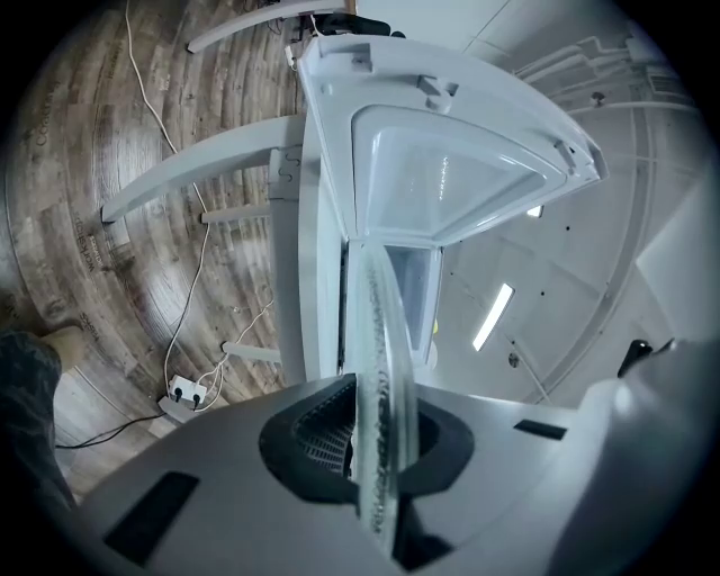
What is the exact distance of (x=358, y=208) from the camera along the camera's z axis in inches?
8.91

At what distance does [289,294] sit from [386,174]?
174mm

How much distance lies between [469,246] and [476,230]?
4.42m

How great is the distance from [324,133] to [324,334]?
23.5cm

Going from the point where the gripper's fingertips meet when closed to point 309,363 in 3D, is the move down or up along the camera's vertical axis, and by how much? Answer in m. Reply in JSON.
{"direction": "down", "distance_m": 0.043}

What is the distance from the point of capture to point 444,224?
0.27 m

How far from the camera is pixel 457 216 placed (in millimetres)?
231

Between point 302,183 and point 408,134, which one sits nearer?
point 408,134

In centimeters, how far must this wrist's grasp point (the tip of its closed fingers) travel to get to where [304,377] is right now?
15.9

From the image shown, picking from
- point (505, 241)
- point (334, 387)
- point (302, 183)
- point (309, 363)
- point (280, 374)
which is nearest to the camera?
point (334, 387)

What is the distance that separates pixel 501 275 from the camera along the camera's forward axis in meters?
2.79

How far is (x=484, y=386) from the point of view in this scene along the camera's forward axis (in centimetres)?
267.3

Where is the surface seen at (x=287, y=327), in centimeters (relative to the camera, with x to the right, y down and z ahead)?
(-9.7, 5.0, 20.9)

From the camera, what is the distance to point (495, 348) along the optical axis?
2.66m

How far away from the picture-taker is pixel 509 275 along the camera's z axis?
2.60 metres

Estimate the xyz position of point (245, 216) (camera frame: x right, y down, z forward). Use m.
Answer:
(-0.522, -0.331, 0.644)

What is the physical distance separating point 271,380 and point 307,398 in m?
1.75

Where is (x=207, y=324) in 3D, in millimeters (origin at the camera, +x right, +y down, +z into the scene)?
(-814, 185, 706)

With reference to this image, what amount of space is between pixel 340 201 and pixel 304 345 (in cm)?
19.2

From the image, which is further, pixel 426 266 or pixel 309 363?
pixel 426 266

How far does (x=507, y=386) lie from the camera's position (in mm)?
2188

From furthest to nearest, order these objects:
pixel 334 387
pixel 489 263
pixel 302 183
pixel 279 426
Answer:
pixel 489 263 → pixel 302 183 → pixel 334 387 → pixel 279 426

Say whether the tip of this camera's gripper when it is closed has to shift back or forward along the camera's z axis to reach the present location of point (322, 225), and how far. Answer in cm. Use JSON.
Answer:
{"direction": "forward", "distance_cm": 7.9}

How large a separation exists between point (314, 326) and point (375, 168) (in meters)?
0.18

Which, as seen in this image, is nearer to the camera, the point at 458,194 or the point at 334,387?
the point at 334,387

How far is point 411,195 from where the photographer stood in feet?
0.63

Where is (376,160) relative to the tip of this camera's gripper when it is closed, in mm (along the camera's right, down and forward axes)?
(5, -166, 17)
